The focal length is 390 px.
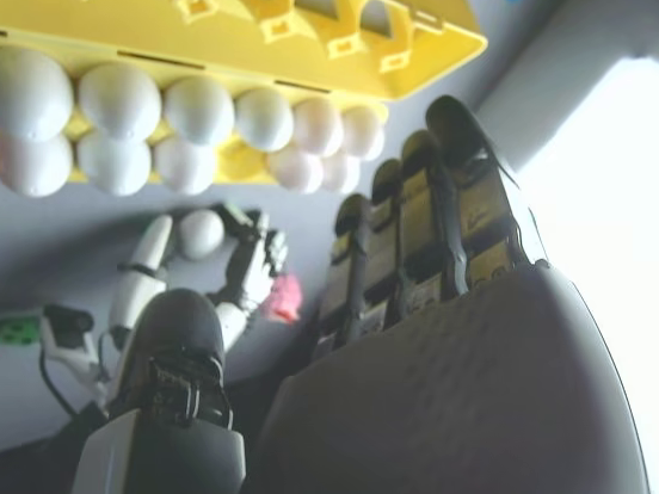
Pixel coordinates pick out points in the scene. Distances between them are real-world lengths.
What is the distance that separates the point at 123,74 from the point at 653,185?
41.4 centimetres

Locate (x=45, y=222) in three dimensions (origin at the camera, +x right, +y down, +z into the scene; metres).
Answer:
(-0.221, -0.019, 0.320)

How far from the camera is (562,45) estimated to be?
1.159 ft

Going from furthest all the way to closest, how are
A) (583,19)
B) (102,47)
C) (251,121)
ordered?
(583,19) > (251,121) > (102,47)

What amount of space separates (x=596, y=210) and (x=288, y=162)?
0.997ft

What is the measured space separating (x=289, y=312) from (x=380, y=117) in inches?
12.11

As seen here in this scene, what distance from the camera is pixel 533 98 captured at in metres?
0.382

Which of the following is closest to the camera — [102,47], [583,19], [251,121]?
[102,47]

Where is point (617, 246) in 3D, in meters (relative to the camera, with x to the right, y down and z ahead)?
(0.285, -0.001, 0.371)

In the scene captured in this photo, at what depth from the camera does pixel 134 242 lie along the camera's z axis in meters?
0.382

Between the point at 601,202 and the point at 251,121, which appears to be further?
the point at 601,202

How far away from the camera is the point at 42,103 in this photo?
20.0 cm

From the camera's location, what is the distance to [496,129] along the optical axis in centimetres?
42.3

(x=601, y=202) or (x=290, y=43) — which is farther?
(x=601, y=202)

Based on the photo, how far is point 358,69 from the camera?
1.006ft

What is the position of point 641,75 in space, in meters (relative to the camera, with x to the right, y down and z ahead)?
(0.246, -0.136, 0.296)

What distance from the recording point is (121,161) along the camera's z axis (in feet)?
0.812

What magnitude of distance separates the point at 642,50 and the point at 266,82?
0.285 meters

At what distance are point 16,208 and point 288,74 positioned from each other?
0.722 ft

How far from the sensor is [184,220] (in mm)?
375

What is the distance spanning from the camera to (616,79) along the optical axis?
1.019ft

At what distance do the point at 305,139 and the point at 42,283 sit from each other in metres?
0.278

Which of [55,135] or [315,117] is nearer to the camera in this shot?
[55,135]
